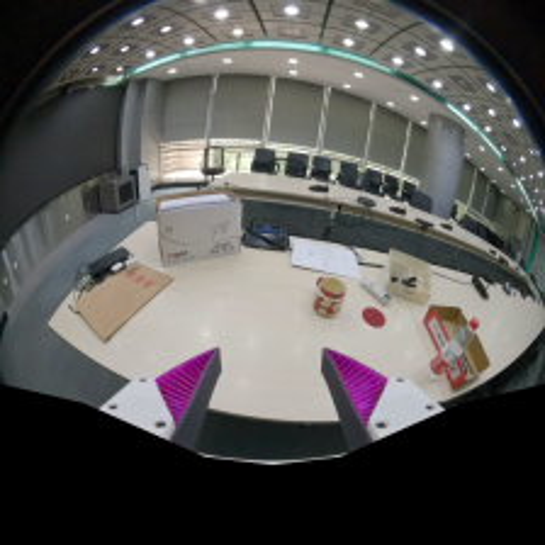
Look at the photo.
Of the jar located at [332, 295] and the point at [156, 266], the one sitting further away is the point at [156, 266].
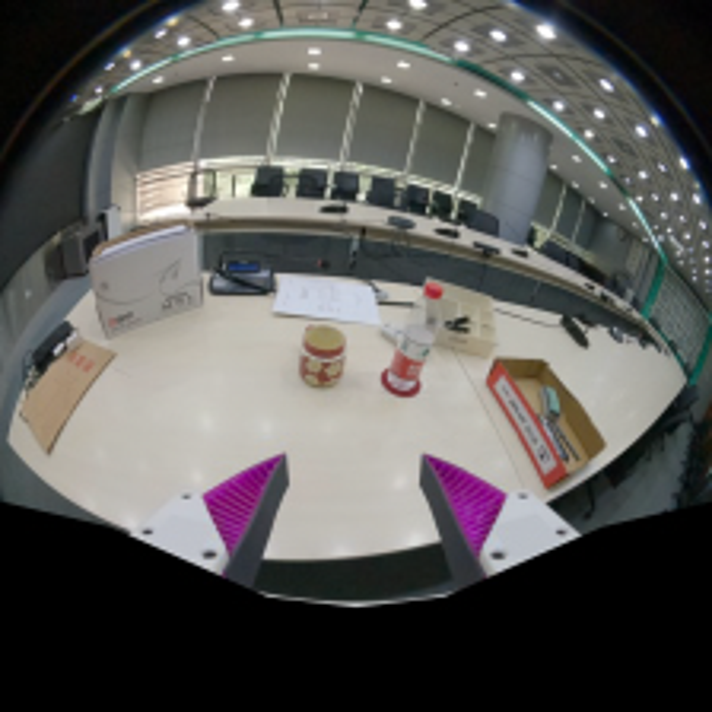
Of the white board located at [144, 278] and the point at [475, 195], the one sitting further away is the point at [475, 195].
